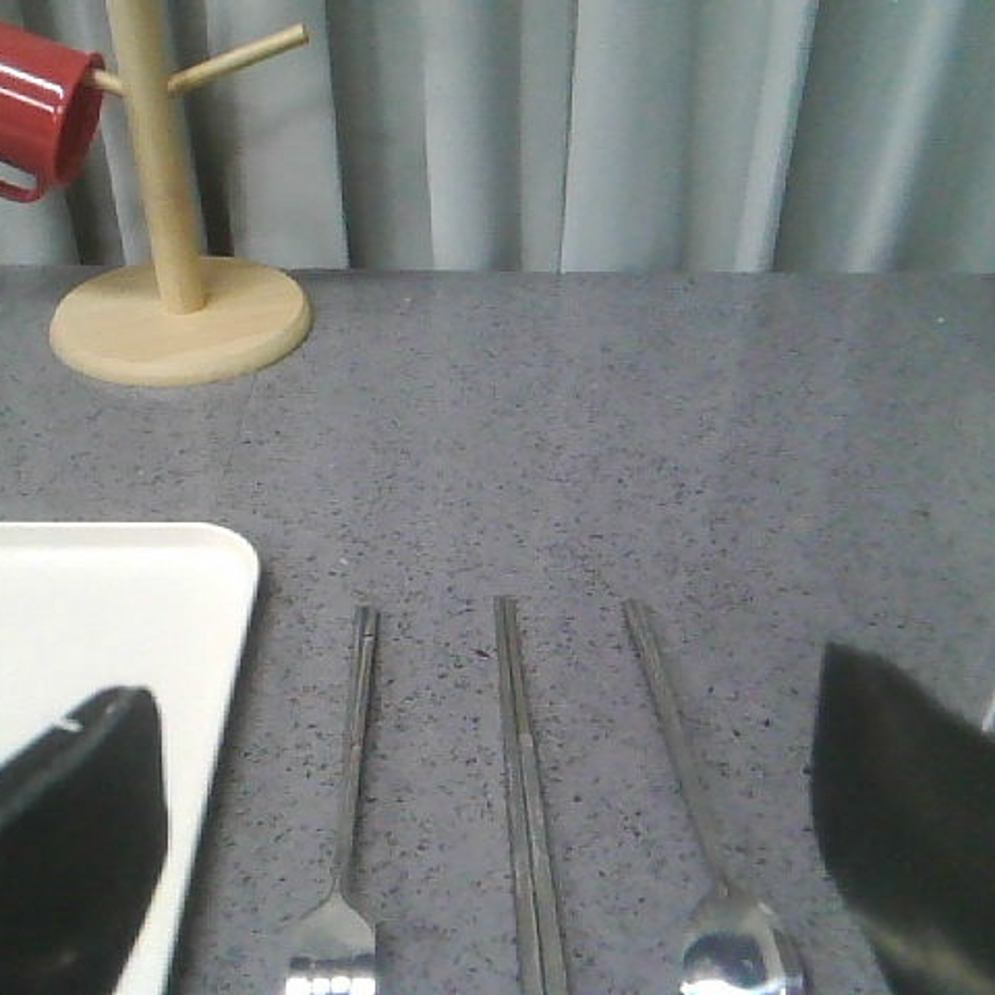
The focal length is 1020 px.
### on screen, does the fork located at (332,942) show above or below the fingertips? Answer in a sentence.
The fork located at (332,942) appears below the fingertips in the image.

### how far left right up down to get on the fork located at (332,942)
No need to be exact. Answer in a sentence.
In the wrist camera view, aligning the jaws with the fork located at (332,942) takes a move of 5 cm to the left and 17 cm down.

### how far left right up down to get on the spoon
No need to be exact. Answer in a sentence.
In the wrist camera view, aligning the jaws with the spoon takes a move of 7 cm to the right and 17 cm down.

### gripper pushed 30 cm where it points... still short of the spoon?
no

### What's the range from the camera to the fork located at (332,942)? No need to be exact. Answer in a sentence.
From where the picture was taken, the fork located at (332,942) is about 31 cm away.

